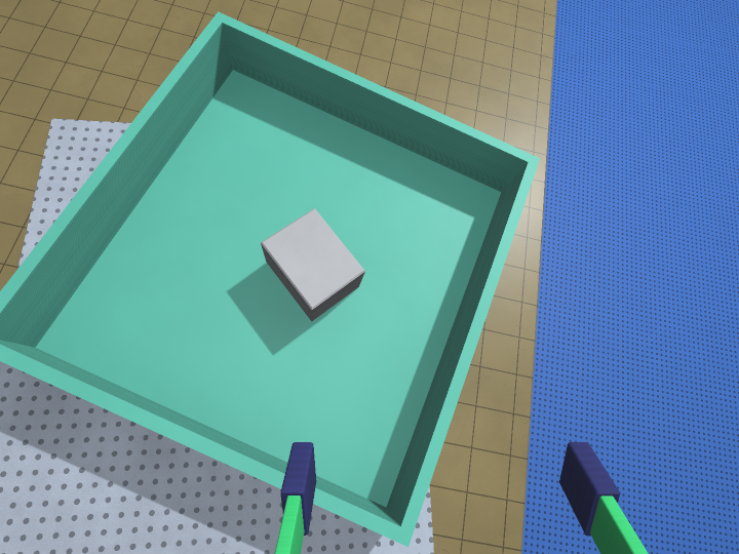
What is the projected distance from the fingertips to the bin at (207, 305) along the approach direction? Give it in centimetres. Return JSON.
Answer:
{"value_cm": 15.6}
Could you tell me the side and height adjustment to line the gripper up with the block? Give it in centimetres. Return JSON. Count right and up as positive.
Answer:
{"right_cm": -6.3, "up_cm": 2.0}
What's the along-axis gap between the gripper tips and the block? Give it in centimetres. Return JSON.
Answer:
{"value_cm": 14.6}
can u tell if the bin is left or right of gripper
Return JSON.
Answer:
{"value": "left"}
How far should the end effector advance along its axis to be level with the spot at (356, 387)? Give it in centimetres. Return JSON.
Answer:
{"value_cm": 13.2}
Which way must you shift to be aligned with the spot at (443, 422): left or right? Return JSON.
Answer:
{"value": "right"}
Ignoring left-right and up-down, how far ahead of the fingers along the tool axis is the spot at (27, 88)? Give it in centimetres. Return JSON.
Answer:
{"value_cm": 25.1}
right of the claw: the spot at (356, 387)? Return JSON.
Answer:
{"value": false}
